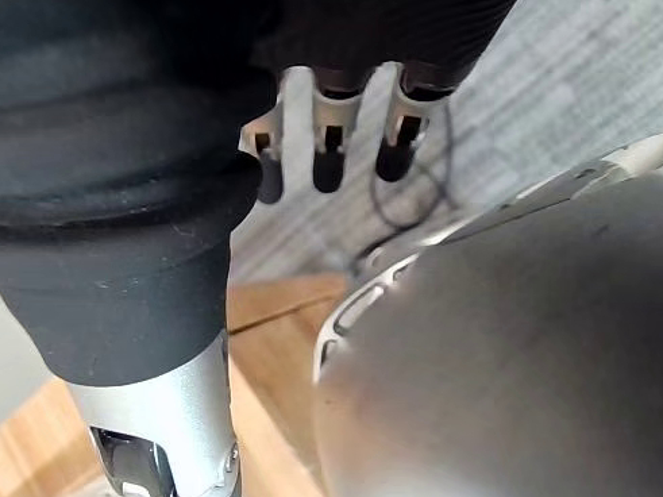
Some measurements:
**Please estimate how far the point at (141, 309) lies from the point at (417, 392). (in centimetres) Round it.**
7

**How far away from the viewer does the point at (502, 70) sit? (in centimetres) Round it.**
57

**Estimate depth: the point at (574, 150). (in centimetres) Round it.**
55

